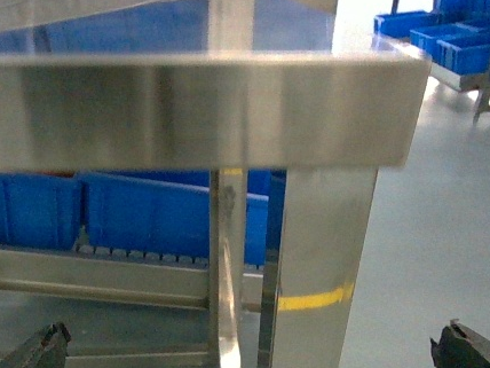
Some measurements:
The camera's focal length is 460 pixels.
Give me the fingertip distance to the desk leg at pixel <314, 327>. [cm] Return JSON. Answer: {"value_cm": 14.1}
